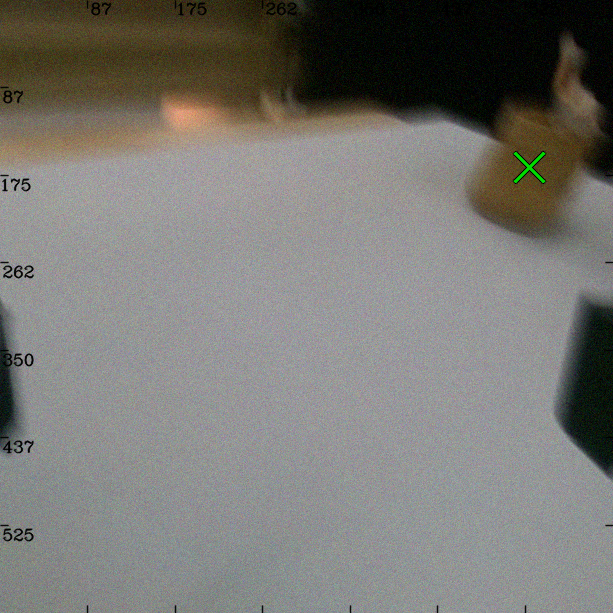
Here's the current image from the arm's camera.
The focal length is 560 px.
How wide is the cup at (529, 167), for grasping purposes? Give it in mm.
66 mm
